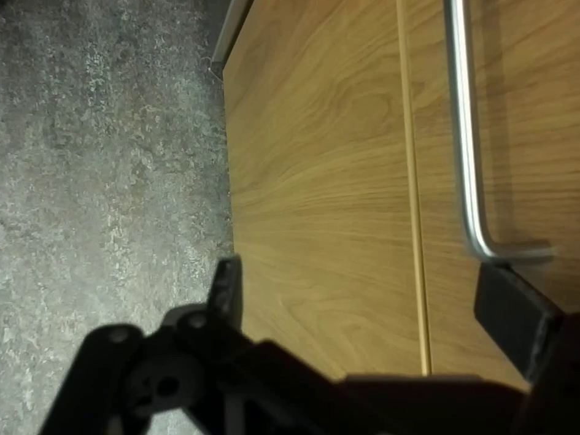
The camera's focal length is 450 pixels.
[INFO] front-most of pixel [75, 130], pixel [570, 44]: Pixel [570, 44].
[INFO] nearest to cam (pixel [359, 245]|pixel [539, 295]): Pixel [539, 295].
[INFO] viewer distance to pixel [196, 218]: 86.5 cm.
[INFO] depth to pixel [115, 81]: 83.5 cm.
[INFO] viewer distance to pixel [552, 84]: 15.6 cm.
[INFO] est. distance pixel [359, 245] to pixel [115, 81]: 70.7 cm.
